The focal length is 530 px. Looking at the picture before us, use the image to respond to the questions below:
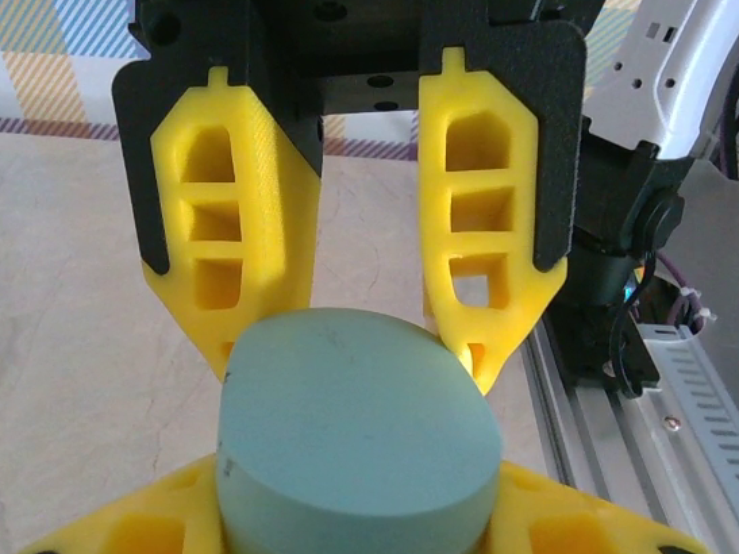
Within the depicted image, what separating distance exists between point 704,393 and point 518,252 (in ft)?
1.24

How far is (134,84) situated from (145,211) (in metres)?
0.02

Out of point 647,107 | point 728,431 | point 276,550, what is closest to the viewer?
point 276,550

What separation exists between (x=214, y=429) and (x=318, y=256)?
198 mm

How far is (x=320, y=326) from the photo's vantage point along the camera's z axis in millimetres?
91

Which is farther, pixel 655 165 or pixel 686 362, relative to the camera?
pixel 686 362

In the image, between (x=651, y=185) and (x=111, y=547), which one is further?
(x=651, y=185)

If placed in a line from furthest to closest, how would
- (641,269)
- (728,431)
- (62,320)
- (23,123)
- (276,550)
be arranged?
(23,123), (641,269), (62,320), (728,431), (276,550)

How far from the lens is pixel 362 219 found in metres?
0.54

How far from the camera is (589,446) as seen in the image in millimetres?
345

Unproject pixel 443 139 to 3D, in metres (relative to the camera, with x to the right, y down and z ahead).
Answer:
(0.012, -0.023, 0.089)

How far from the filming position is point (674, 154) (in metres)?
0.34

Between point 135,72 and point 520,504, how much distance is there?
92mm

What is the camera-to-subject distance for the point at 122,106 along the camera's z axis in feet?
0.30

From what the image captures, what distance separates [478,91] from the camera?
0.282 feet

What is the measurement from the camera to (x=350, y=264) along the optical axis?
48.0 centimetres

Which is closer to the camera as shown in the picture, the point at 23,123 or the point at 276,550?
the point at 276,550

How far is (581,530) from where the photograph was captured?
0.07 m

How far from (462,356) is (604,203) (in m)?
0.31

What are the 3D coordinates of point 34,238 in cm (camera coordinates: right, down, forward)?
(-31.2, -3.6, 48.1)

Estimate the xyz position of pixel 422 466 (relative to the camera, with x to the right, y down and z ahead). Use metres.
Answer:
(0.006, 0.023, 0.064)

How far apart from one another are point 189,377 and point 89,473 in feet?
0.29

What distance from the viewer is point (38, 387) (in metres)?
0.35
